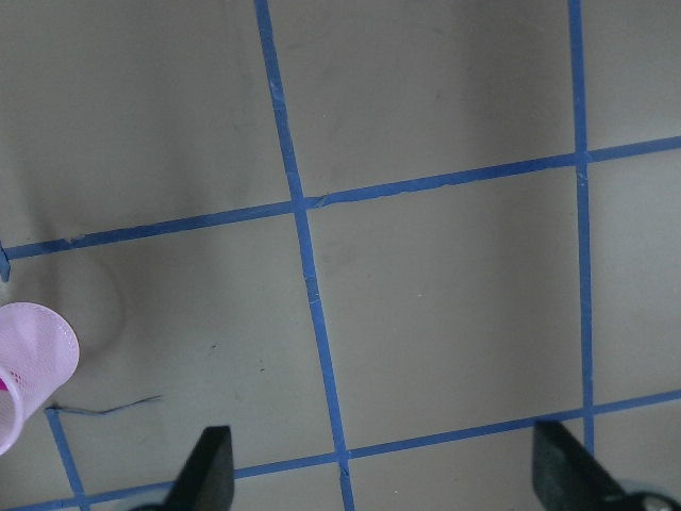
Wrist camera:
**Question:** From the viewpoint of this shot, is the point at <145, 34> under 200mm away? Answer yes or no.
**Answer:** No.

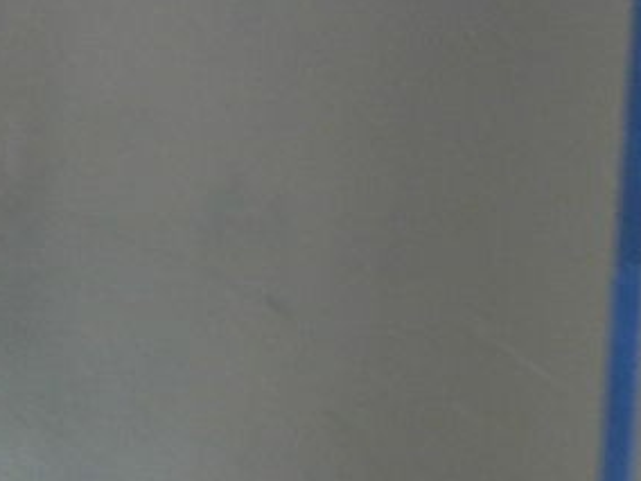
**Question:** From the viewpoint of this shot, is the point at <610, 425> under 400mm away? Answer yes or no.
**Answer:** Yes.

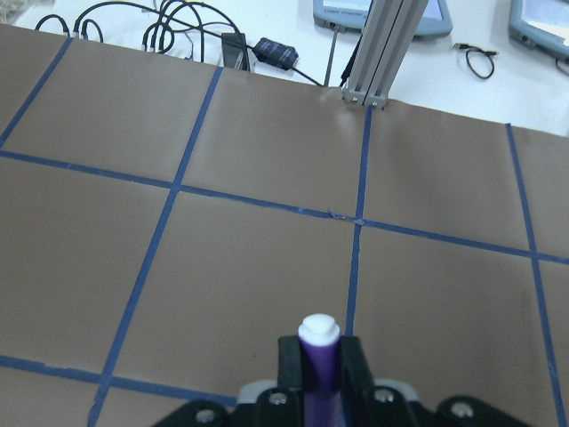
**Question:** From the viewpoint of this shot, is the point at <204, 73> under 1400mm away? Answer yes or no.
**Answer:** Yes.

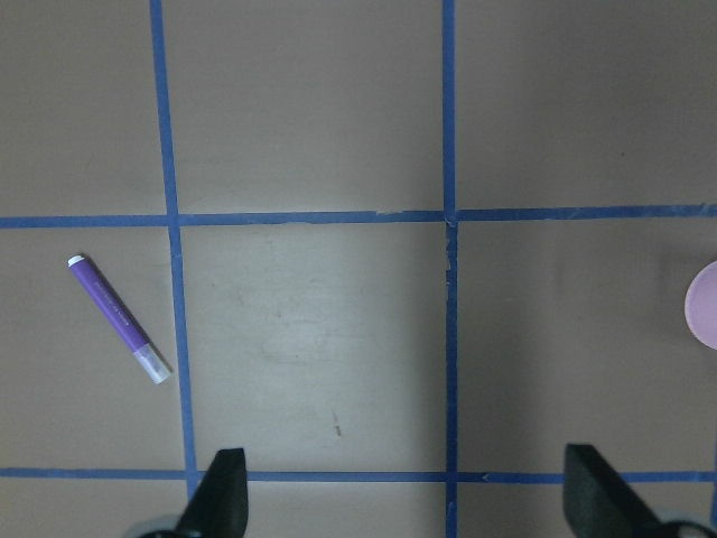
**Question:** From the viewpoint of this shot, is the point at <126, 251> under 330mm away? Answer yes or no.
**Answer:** No.

